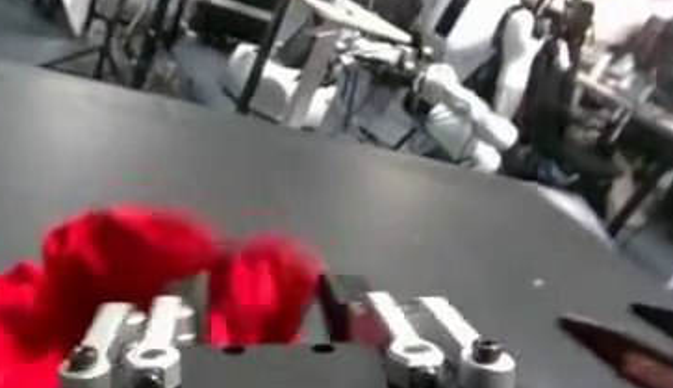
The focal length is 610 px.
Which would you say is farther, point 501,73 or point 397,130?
point 397,130

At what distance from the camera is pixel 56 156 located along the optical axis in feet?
1.444

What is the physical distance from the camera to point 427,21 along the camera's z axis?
2192 millimetres

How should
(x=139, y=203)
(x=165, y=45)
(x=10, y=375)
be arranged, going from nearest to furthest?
(x=10, y=375), (x=139, y=203), (x=165, y=45)

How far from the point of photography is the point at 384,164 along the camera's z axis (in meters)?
0.757

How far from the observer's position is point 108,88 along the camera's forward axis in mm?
583

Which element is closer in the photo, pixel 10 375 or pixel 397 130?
pixel 10 375

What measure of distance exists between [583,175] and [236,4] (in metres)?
2.324

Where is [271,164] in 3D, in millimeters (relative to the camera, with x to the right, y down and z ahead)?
(-66, -30, 609)

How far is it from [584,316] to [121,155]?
465 mm

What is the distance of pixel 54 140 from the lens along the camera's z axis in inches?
18.06

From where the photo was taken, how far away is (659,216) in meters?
3.934

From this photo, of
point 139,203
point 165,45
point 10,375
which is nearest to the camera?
point 10,375

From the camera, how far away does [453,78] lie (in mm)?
1835

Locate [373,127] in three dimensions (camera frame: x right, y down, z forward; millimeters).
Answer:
(209, -404, 3719)

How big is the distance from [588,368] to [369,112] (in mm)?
3432

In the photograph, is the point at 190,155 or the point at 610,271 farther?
the point at 610,271

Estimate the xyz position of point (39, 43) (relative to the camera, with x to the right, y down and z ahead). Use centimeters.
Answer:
(-139.5, -70.3, 265.5)

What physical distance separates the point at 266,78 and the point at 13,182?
264.5 cm

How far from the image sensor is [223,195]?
0.511m

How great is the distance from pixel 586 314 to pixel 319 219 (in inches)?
11.18

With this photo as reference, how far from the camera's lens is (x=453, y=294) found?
552mm

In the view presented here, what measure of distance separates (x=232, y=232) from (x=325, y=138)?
29.6 cm
